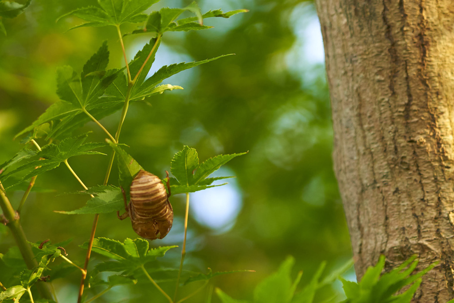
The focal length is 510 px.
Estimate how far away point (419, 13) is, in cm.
25.1
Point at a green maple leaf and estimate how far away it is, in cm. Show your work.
Location: (183, 24)
Edge pixels: (132, 32), (247, 10)
Apparent size = sqrt((247 - 132)**2 + (32 - 10)**2) = 117 px
True size ~ 4.3 cm
Depth = focal length * true size / apparent size = 510 * 4.3 / 117 = 18.7 cm
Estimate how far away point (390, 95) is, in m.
0.251
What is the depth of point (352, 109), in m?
0.266
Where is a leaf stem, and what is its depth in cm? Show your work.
Location: (31, 182)
Edge pixels: (20, 212), (38, 144)
Apparent size = sqrt((38 - 20)**2 + (212 - 144)**2) = 70 px
True size ~ 2.9 cm
Depth = focal length * true size / apparent size = 510 * 2.9 / 70 = 21.1 cm
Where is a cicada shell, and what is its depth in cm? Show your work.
Location: (149, 207)
Edge pixels: (142, 170), (154, 239)
Apparent size = sqrt((154 - 142)**2 + (239 - 170)**2) = 70 px
True size ~ 2.7 cm
Depth = focal length * true size / apparent size = 510 * 2.7 / 70 = 19.7 cm
